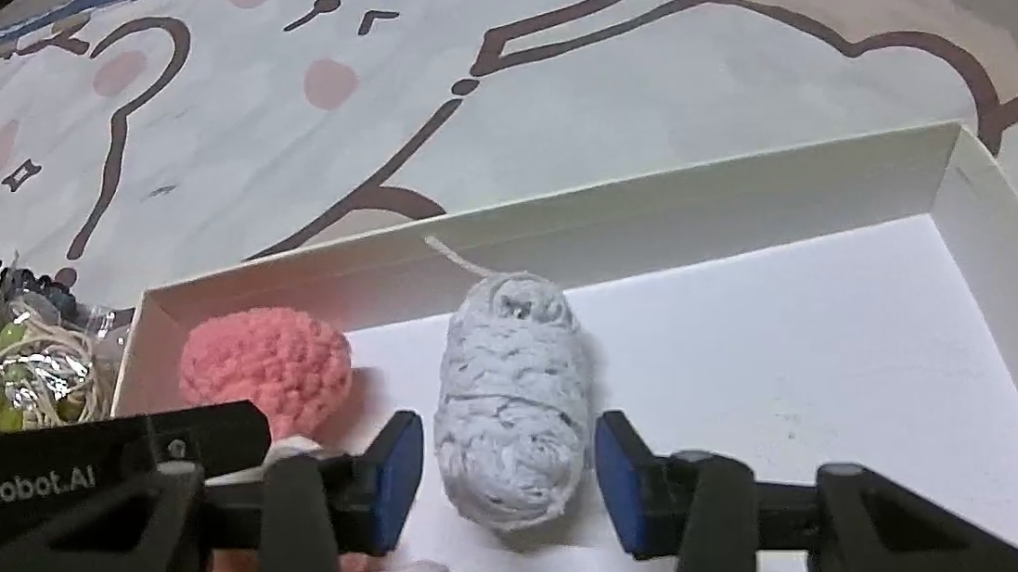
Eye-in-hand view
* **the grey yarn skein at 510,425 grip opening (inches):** 1.7
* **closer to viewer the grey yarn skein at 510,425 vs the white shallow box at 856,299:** grey yarn skein
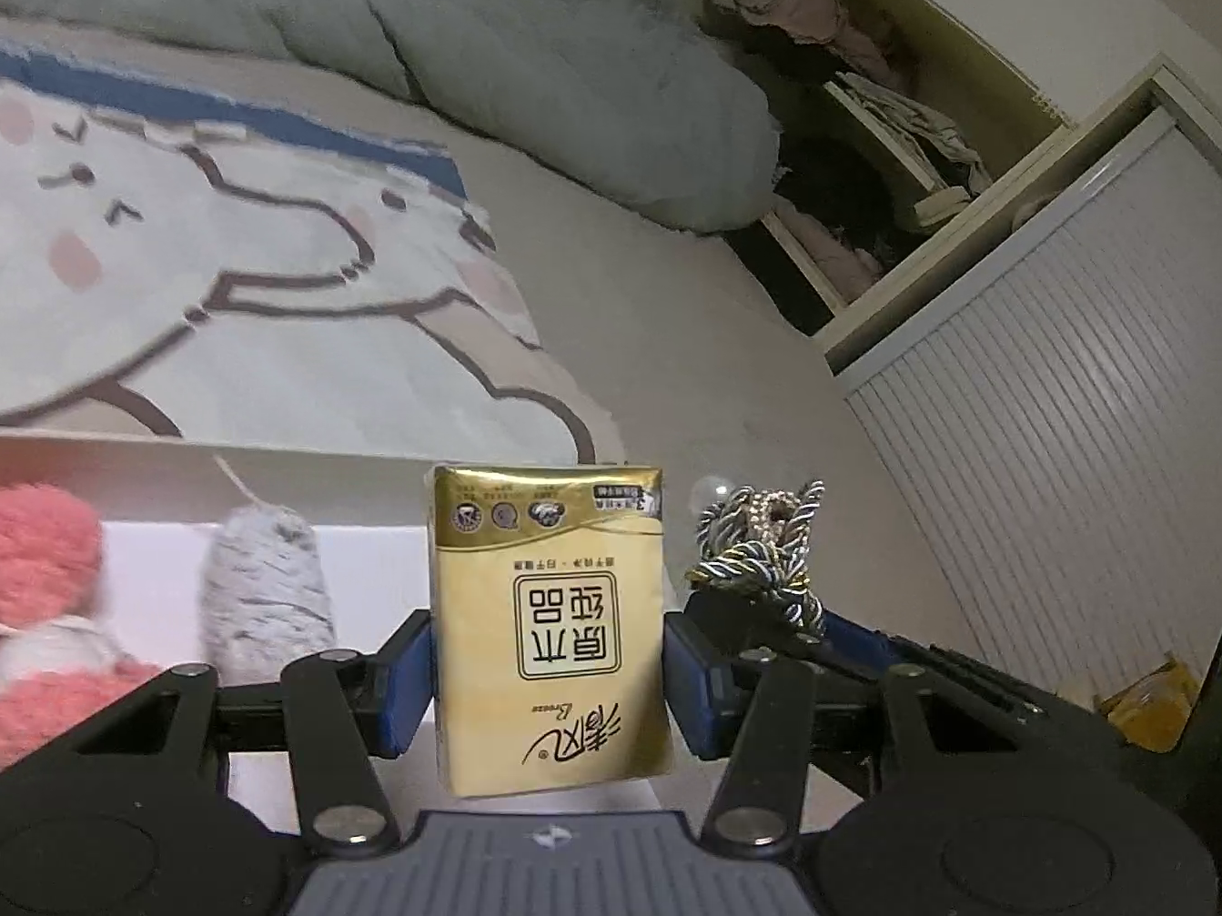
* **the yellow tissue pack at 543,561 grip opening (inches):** 1.8
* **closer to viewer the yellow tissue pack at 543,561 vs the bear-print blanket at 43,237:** yellow tissue pack
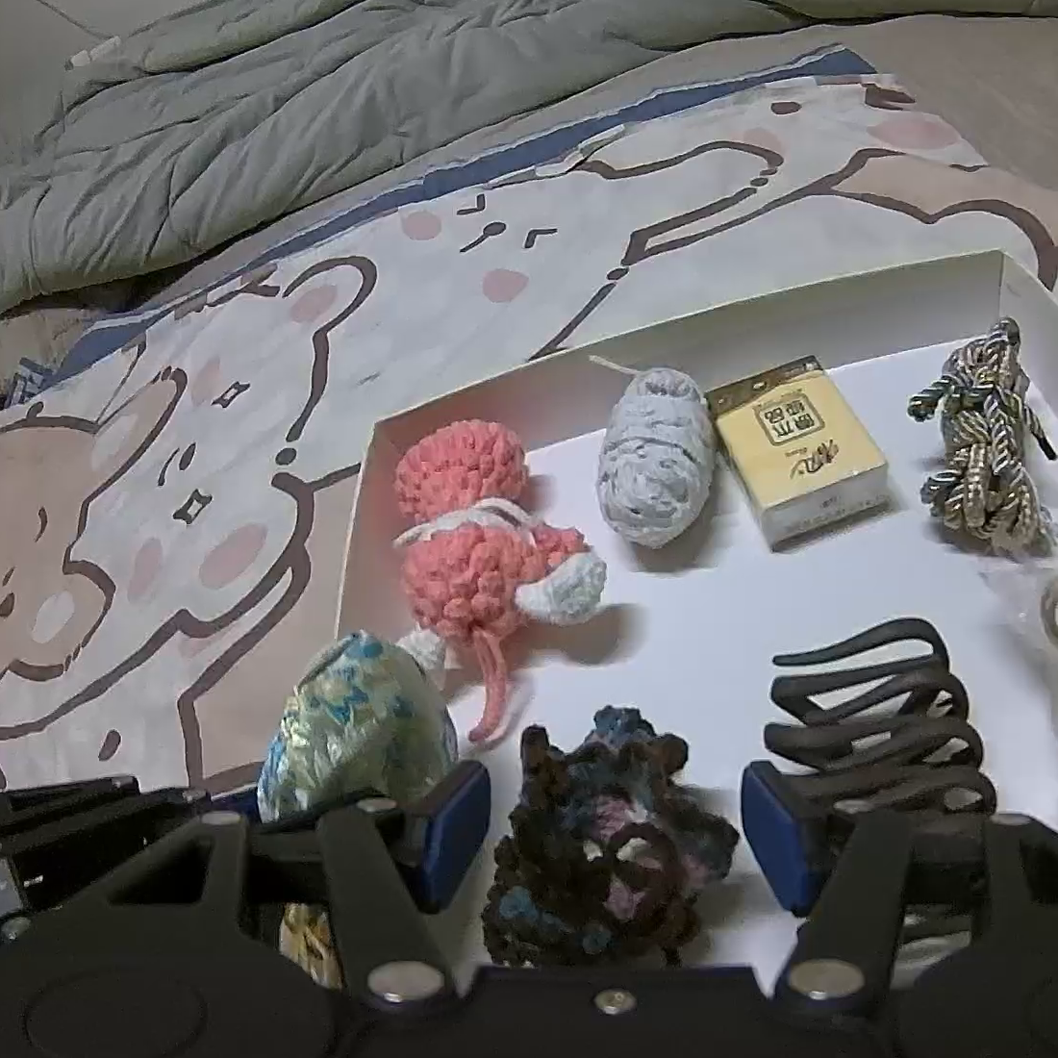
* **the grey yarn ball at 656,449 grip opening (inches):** 1.8
